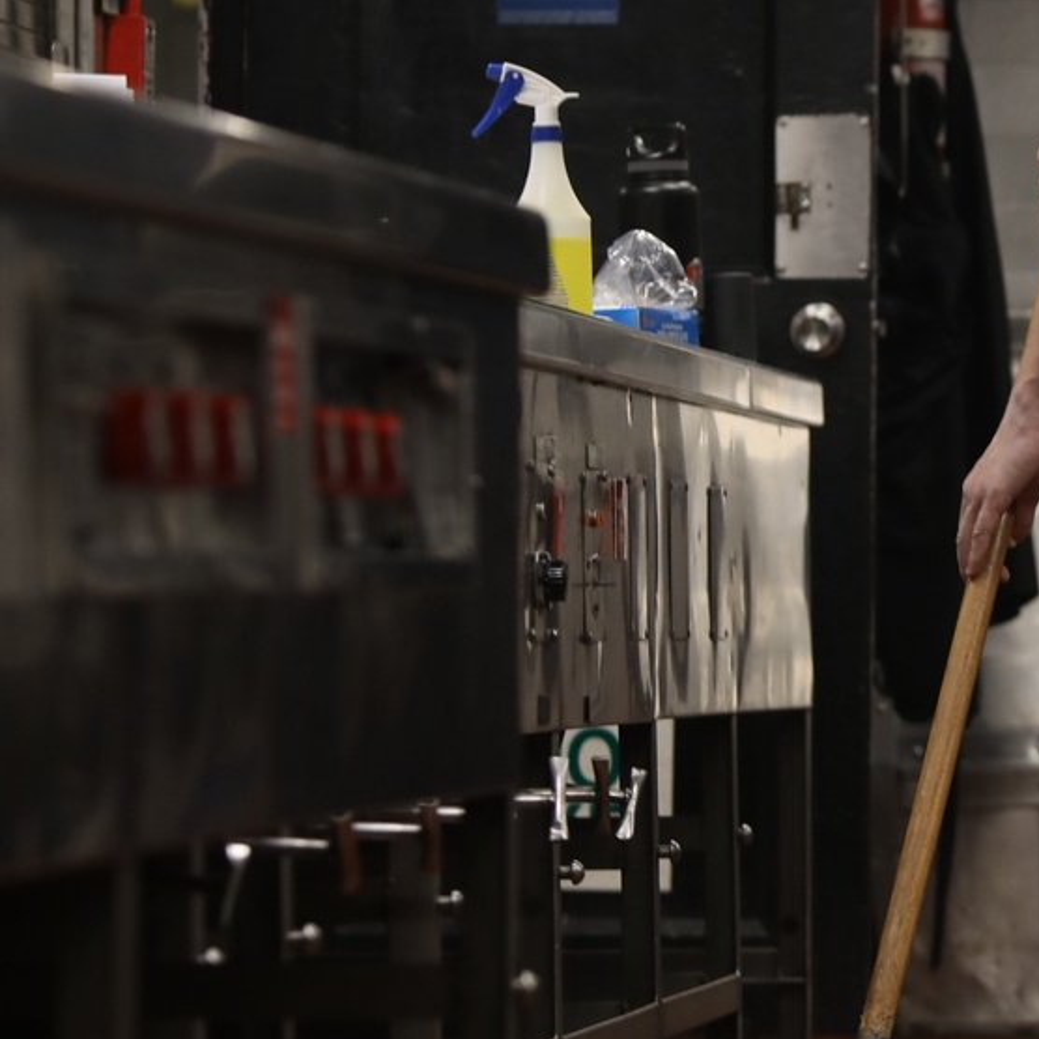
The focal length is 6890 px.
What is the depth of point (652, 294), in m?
8.055
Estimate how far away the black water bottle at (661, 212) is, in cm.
942.6
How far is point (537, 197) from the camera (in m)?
7.898
